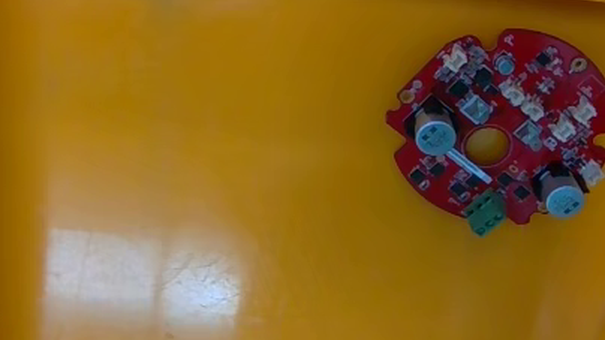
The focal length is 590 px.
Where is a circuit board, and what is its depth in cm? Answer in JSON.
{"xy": [545, 101], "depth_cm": 24.0}
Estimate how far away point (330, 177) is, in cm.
26.5
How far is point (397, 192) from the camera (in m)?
0.268
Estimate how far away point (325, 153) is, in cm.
26.1
